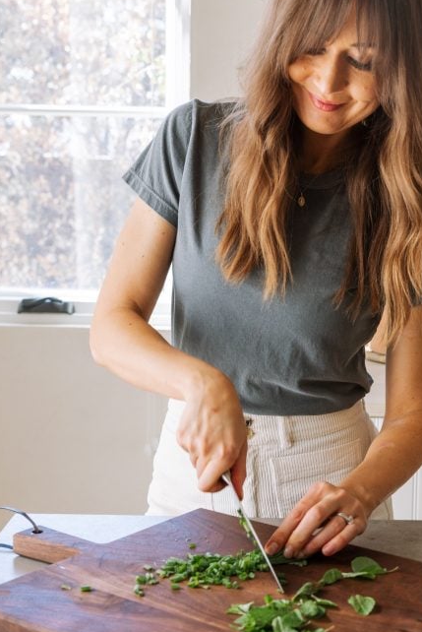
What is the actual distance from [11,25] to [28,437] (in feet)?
3.76

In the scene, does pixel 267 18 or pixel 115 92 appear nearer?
pixel 267 18

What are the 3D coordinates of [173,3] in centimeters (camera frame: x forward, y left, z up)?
(304, 10, 87)

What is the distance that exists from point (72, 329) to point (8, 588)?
184 centimetres

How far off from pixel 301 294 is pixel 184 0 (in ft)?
5.43

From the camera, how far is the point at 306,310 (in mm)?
1595

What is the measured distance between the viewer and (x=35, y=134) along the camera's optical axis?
10.2ft

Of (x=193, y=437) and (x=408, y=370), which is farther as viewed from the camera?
(x=408, y=370)

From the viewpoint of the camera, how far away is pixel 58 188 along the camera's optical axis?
3.12 meters

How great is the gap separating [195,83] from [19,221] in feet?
2.11

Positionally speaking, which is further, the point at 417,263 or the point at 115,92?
the point at 115,92

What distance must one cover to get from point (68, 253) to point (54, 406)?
0.44 metres

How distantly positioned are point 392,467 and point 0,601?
582mm

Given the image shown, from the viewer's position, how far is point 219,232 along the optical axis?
160cm

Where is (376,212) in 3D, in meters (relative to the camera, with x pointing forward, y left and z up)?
(1.62, -0.25, 0.15)

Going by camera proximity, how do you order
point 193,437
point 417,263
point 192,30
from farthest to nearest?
point 192,30 > point 417,263 > point 193,437

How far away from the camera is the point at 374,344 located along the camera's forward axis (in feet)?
5.54

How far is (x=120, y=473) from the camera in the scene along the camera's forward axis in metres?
3.07

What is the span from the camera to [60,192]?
3123 millimetres

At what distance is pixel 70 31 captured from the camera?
10.1ft

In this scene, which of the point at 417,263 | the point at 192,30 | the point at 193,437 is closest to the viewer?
the point at 193,437

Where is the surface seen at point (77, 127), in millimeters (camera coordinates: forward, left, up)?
(3096, 376, 530)

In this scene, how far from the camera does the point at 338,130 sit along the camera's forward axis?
154cm
